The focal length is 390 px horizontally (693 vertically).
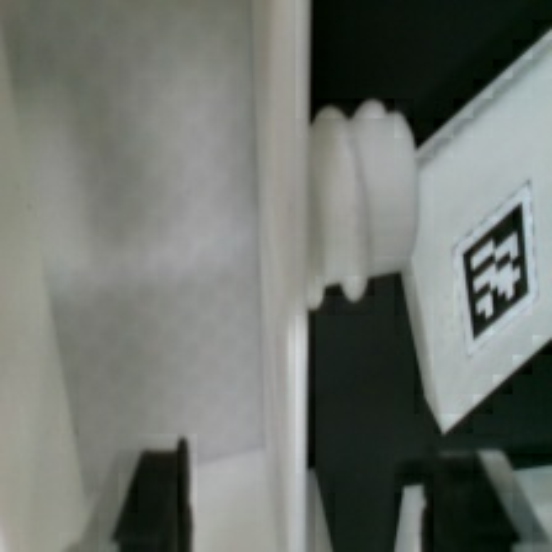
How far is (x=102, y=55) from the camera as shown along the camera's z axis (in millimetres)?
96

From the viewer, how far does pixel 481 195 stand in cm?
11.5

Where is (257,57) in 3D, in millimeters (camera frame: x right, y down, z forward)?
(-6, -31, 99)

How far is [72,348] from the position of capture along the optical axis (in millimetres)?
112

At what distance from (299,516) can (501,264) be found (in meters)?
0.081

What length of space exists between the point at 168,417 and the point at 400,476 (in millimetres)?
89

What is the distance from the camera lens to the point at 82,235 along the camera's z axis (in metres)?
0.105

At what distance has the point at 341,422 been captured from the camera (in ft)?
0.459

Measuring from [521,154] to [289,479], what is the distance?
8.6cm

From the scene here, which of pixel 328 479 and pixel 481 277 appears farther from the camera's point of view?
pixel 328 479

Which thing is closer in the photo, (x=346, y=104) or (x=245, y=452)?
(x=346, y=104)

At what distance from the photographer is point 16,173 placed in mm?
94

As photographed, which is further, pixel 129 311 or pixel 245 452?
pixel 245 452

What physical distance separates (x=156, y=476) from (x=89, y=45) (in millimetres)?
61

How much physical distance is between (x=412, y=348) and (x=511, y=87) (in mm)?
56

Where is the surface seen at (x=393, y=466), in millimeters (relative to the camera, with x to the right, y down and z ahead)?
(44, 42, 150)

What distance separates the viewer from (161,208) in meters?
0.108

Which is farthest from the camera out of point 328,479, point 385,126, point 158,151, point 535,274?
point 328,479

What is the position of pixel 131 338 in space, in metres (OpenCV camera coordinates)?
(-0.044, 0.011, 0.116)

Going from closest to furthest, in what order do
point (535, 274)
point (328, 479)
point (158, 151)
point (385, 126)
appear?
point (385, 126), point (158, 151), point (535, 274), point (328, 479)

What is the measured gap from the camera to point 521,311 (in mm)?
128

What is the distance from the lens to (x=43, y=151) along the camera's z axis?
0.098 meters

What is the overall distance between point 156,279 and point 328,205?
5.8 cm
